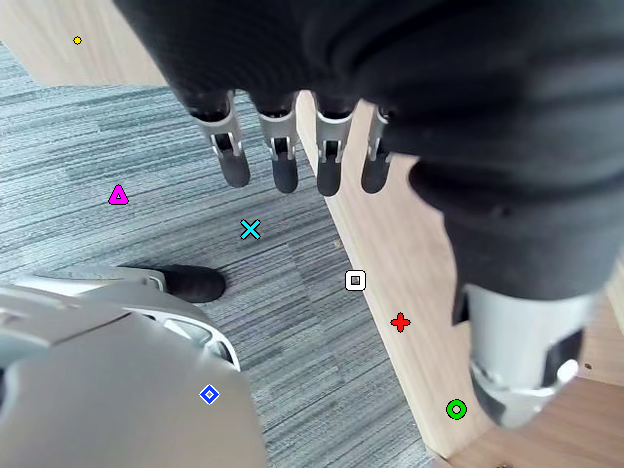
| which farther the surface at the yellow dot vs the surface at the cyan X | the surface at the cyan X |
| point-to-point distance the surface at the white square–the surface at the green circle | 330 mm |
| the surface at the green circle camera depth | 606 mm |
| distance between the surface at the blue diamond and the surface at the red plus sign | 516 mm |
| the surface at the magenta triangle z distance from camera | 532 mm |
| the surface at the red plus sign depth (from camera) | 599 mm |
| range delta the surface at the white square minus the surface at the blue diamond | 512 mm |
